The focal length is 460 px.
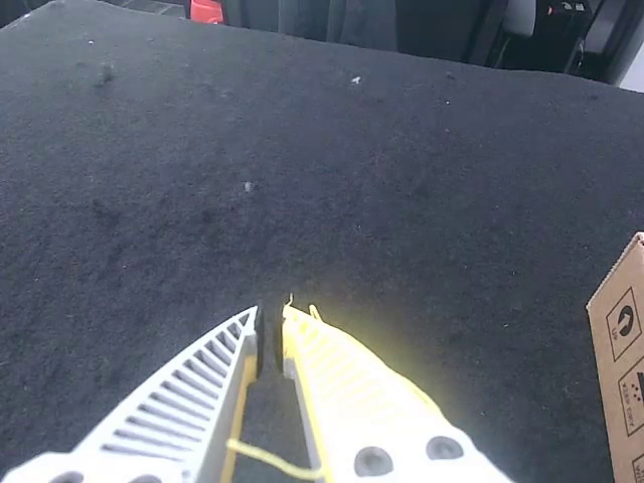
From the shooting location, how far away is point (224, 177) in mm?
336

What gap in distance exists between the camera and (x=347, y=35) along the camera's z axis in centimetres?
66.2

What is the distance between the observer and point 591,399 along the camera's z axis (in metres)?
0.23

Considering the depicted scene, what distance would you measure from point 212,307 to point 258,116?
19.5cm

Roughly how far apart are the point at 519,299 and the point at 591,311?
3.8 cm

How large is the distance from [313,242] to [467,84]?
0.24 metres

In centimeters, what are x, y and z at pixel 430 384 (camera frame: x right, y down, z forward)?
(6.1, 7.6, 23.3)

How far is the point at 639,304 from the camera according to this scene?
21.5 cm

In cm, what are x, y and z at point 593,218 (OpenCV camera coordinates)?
(19.2, -1.1, 31.3)

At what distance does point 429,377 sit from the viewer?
236mm

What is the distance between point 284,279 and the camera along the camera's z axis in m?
0.27

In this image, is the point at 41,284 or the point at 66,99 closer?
the point at 41,284

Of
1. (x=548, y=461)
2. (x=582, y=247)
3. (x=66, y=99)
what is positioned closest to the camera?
(x=548, y=461)

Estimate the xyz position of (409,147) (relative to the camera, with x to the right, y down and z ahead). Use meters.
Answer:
(0.078, -0.070, 0.363)

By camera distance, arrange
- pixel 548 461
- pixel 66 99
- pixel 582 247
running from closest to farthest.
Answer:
pixel 548 461
pixel 582 247
pixel 66 99

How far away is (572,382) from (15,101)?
47.1 centimetres

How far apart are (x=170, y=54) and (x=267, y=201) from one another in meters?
0.24

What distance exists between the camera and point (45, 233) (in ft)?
0.98

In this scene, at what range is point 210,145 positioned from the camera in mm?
362

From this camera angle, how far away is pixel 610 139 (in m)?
0.37

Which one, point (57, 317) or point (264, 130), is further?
point (264, 130)

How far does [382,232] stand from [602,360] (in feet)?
0.46

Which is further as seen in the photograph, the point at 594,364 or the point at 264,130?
the point at 264,130
